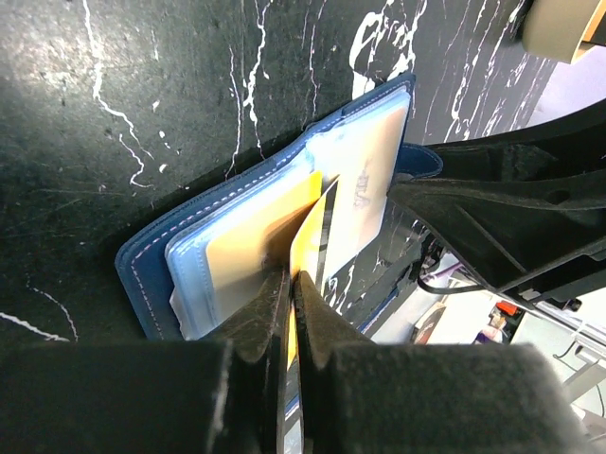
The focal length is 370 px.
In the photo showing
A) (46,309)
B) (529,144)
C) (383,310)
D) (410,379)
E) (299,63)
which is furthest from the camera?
(383,310)

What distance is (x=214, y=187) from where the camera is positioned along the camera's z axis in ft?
0.37

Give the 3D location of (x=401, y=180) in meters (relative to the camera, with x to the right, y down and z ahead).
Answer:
(0.061, -0.029, 0.216)

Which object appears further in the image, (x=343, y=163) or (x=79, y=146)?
(x=343, y=163)

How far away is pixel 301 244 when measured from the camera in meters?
0.15

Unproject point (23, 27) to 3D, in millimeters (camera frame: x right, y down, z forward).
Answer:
(-46, -34, 62)

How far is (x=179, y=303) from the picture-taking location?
114 mm

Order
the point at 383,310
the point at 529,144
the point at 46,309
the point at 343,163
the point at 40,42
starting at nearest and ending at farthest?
1. the point at 40,42
2. the point at 46,309
3. the point at 343,163
4. the point at 529,144
5. the point at 383,310

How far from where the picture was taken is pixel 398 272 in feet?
1.25

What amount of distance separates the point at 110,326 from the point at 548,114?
2.343 ft

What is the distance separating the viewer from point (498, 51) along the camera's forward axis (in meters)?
0.28

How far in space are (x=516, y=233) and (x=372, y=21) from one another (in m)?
0.12

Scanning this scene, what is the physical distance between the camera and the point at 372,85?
0.16 m

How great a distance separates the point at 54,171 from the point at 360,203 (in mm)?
139

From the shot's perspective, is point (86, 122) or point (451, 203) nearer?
point (86, 122)

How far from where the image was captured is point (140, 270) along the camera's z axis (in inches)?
3.88

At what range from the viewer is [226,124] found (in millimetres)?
106

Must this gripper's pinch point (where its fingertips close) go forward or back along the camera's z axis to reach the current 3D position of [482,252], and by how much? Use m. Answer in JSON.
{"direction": "forward", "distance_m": 0.047}

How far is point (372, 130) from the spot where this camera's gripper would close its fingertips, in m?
0.07

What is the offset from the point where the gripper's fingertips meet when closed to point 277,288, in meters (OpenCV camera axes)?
(-0.004, 0.000, -0.030)

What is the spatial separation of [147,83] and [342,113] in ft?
0.27

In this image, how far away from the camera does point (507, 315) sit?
10.671ft

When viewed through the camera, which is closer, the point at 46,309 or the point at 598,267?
the point at 46,309

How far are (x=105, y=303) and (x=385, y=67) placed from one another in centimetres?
14.2

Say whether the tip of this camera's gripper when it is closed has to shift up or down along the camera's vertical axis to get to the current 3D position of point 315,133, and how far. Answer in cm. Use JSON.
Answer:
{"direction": "up", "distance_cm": 5.4}

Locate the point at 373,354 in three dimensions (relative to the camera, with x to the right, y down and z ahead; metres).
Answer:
(0.007, 0.011, 0.034)

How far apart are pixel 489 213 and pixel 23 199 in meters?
0.19
